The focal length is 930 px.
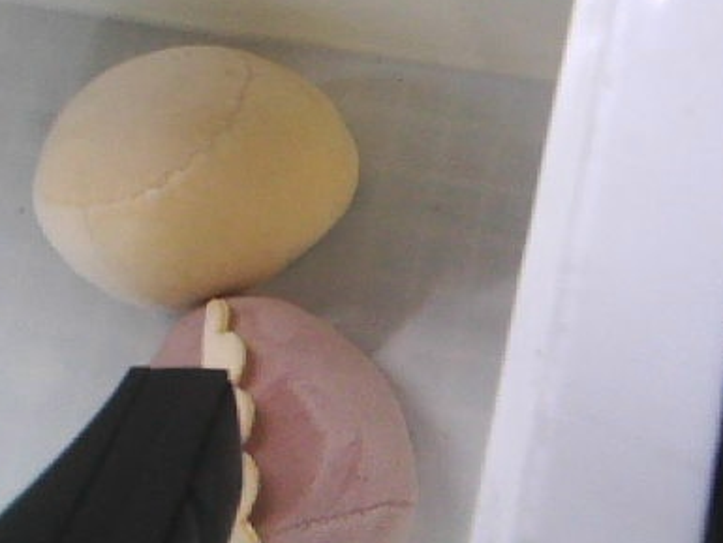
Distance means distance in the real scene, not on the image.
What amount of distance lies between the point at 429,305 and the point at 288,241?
0.053m

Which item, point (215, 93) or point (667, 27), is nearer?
point (667, 27)

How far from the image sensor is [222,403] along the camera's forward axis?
0.105 m

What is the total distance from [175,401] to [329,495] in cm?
13.3

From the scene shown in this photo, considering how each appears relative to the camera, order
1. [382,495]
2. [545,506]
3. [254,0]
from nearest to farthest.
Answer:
[545,506] < [382,495] < [254,0]

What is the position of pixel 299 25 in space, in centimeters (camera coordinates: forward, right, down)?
(29.2, -1.9, -7.7)

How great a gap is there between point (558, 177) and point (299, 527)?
0.174 metres

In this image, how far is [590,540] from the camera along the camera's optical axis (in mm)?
70

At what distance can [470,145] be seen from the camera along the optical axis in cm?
29.9

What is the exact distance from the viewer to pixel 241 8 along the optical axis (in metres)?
0.289

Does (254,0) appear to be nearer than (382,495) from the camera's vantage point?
No

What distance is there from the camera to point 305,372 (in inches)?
9.67

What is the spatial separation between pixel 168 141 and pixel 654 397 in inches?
7.27

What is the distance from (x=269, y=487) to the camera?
9.22 inches

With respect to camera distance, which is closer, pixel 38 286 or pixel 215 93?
pixel 215 93

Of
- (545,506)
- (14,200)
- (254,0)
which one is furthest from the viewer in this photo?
(14,200)

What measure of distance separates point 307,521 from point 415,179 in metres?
0.116

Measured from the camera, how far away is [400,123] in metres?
0.304

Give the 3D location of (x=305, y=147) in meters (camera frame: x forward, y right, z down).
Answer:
(0.257, -0.015, -0.034)

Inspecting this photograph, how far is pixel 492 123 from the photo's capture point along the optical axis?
0.299 m

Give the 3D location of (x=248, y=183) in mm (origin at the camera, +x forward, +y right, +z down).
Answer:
(243, -28, -23)

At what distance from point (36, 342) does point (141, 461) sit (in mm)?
233

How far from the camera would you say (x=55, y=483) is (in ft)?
0.309
